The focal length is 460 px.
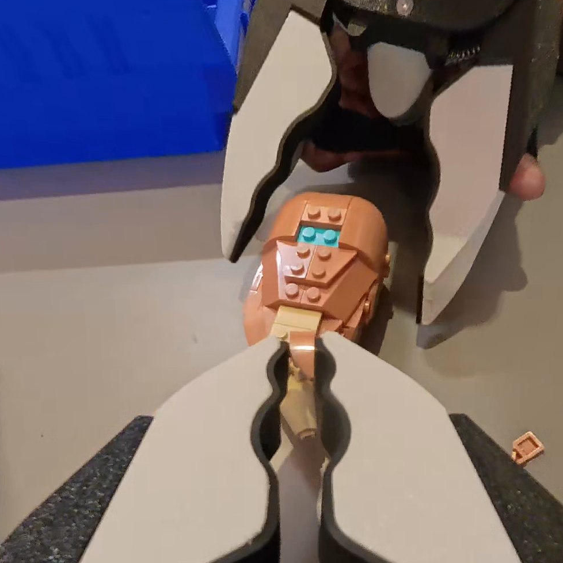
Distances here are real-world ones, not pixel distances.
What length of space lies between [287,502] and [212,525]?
101mm

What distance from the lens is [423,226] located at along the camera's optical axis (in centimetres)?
24.3

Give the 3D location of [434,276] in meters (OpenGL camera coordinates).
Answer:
(0.059, 0.000, -0.177)

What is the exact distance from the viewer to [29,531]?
67mm

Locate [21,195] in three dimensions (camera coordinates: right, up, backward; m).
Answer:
(-0.153, 0.046, -0.298)

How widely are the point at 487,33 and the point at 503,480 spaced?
0.158 meters

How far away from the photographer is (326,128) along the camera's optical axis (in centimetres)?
23.9

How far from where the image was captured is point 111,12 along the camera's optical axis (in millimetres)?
240

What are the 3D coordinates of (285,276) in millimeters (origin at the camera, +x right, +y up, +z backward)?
(2, 0, -171)

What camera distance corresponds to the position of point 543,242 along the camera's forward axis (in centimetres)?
22.6

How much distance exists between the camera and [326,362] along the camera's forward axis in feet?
0.371

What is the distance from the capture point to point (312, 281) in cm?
16.8

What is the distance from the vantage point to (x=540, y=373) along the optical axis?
0.180m

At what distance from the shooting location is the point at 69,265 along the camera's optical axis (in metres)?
0.254
